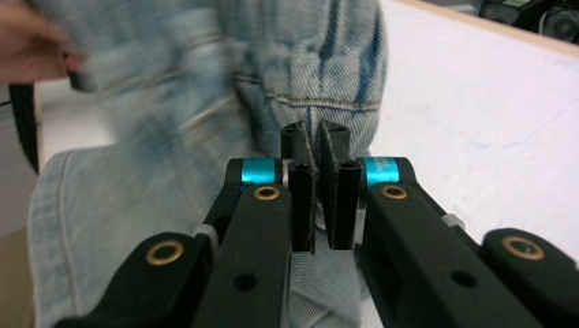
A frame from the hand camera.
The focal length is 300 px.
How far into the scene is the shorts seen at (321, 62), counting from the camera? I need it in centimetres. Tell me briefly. From the lens, the shorts seen at (321, 62) is about 12.2 cm away.
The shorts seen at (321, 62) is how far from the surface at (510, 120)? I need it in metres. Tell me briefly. From the surface at (510, 120) to the shorts seen at (321, 62) it is 0.219 m.
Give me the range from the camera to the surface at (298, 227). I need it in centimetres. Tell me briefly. From the viewpoint of this photo, the surface at (298, 227) is 9.0 cm away.
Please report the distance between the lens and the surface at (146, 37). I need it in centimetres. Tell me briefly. From the viewpoint of this photo, the surface at (146, 37) is 15.0 cm away.
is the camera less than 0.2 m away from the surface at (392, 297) yes
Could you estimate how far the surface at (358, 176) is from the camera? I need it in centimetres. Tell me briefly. From where the picture was taken, the surface at (358, 176) is about 8.5 cm away.
